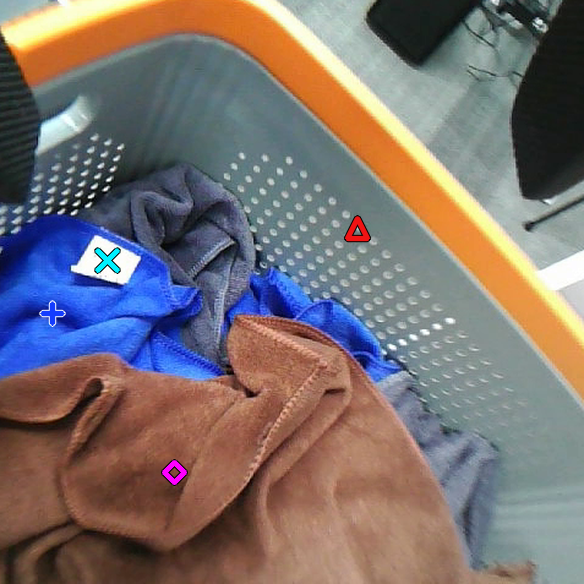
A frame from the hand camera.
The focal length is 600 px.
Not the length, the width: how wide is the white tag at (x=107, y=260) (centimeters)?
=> 2.6
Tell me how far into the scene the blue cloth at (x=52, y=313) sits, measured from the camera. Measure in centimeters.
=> 30.4
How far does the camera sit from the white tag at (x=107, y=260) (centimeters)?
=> 32.2
